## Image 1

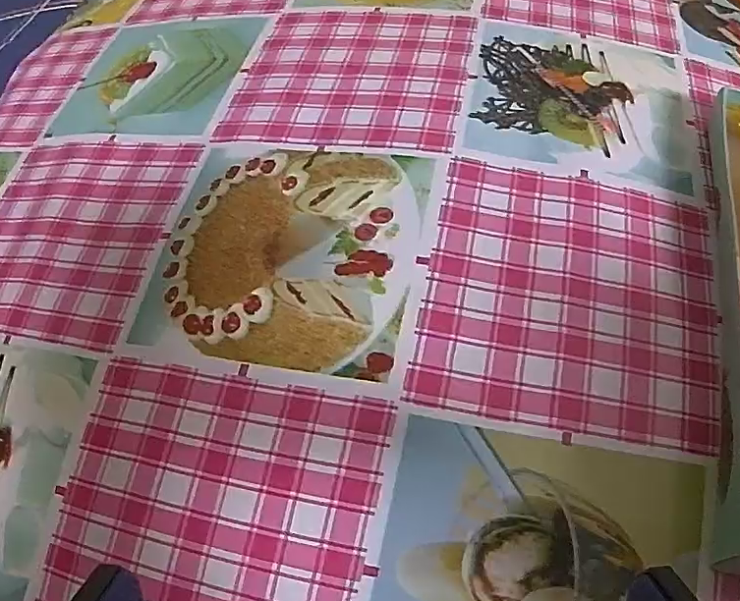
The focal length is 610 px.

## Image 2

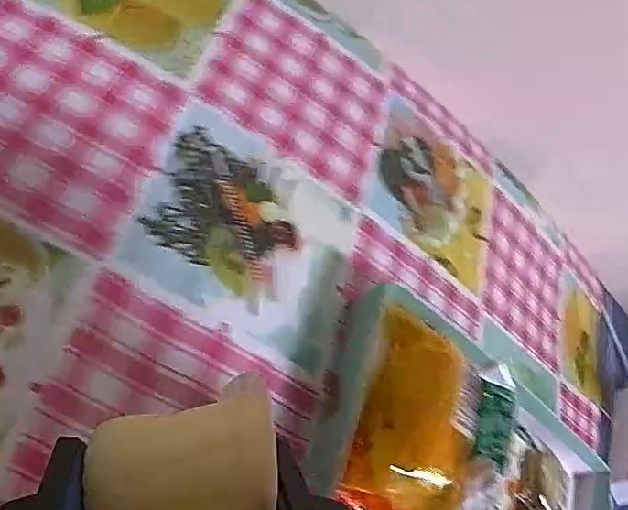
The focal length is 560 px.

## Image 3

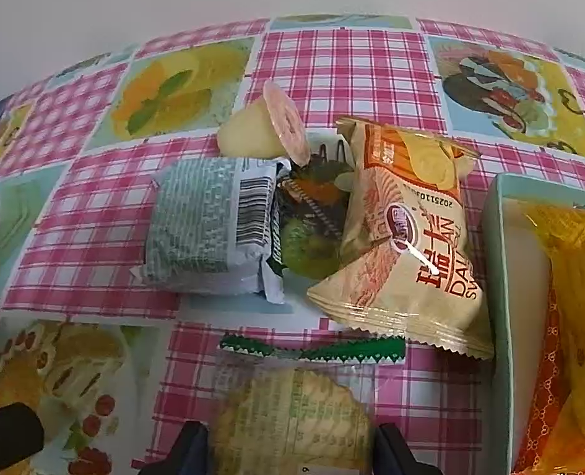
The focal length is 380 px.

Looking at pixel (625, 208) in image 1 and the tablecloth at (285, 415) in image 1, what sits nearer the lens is the tablecloth at (285, 415) in image 1.
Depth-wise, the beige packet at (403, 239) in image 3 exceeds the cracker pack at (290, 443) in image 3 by 0.9 in.
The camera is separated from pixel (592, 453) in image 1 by 7.7 in.
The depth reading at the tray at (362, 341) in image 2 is 10.4 in.
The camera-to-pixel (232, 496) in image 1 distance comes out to 7.8 in.
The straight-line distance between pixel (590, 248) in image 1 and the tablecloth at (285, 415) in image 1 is 5.5 in.
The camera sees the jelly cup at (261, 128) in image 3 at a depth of 6.7 in.
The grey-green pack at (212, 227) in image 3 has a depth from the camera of 5.6 in.
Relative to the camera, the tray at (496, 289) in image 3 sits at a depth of 4.5 in.
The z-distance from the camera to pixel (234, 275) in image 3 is 5.4 in.
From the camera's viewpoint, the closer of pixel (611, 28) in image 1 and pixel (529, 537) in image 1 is pixel (529, 537) in image 1.
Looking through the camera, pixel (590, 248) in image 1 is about 9.4 in away.
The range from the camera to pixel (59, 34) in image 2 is 10.2 in.
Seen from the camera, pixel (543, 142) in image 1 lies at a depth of 10.7 in.
